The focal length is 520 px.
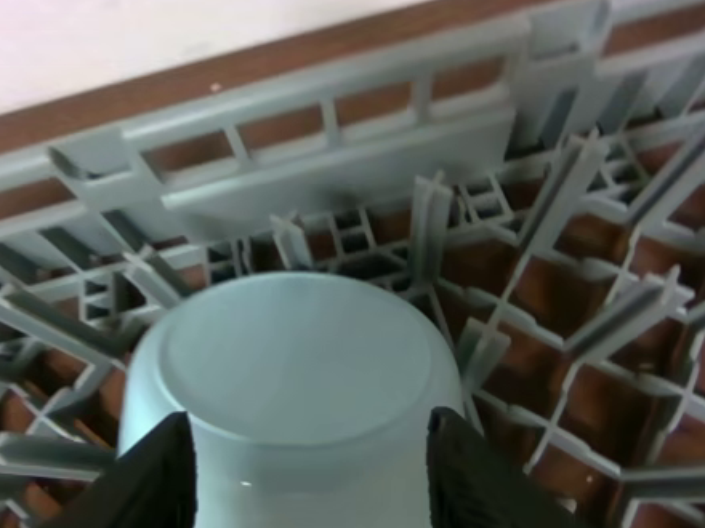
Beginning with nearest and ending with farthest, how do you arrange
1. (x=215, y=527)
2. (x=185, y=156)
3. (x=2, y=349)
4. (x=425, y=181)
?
(x=215, y=527)
(x=425, y=181)
(x=185, y=156)
(x=2, y=349)

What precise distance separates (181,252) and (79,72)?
0.163 meters

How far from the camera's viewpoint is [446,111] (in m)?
0.227

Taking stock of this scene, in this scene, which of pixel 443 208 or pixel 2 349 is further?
pixel 2 349

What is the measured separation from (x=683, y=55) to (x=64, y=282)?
30.5 centimetres

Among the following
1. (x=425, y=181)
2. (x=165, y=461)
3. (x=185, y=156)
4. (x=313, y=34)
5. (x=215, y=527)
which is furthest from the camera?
(x=313, y=34)

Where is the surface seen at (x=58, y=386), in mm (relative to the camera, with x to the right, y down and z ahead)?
(-148, 62, 246)

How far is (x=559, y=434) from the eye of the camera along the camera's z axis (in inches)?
8.46

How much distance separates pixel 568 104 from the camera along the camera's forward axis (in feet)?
0.805

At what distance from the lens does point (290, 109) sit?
0.651ft

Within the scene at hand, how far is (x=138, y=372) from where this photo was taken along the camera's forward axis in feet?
0.473

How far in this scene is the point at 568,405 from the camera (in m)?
0.231

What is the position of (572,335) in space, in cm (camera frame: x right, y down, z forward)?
(9.8, 3.2, 24.3)

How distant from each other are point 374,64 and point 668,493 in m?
0.177

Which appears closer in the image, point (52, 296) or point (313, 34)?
point (52, 296)

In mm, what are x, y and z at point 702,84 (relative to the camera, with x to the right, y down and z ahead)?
(160, -83, 255)

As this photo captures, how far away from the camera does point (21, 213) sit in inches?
8.81

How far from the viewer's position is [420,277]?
0.243m

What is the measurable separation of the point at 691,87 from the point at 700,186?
47 millimetres

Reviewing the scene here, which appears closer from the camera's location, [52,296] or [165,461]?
[165,461]

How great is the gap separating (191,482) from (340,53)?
0.293 meters

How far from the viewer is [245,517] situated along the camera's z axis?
12.4 centimetres

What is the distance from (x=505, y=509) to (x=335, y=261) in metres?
0.200
